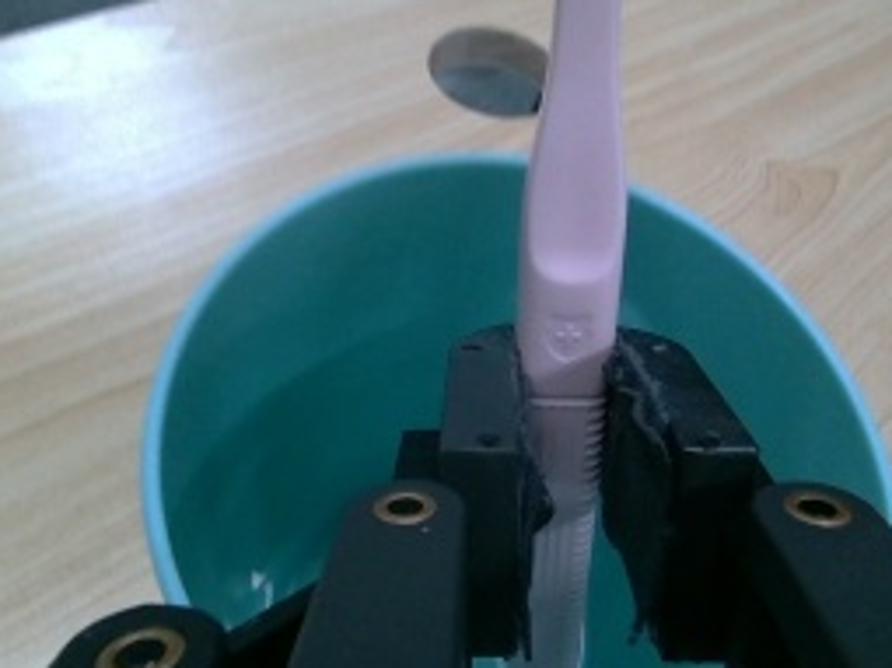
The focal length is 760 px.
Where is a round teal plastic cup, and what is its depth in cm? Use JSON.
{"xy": [369, 274], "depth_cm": 12.3}
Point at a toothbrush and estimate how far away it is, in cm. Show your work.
Pixel: (571, 260)
Edge pixels: (521, 355), (604, 363)
Span in the image = sqrt((604 - 521)**2 + (363 - 355)**2) = 83 px
Real span ~ 1.1 cm
Distance from the camera = focal length * real span / span in the image = 760 * 1.1 / 83 = 10.1 cm
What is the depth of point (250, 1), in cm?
27.3
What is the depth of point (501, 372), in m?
0.094
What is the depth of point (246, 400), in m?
0.112
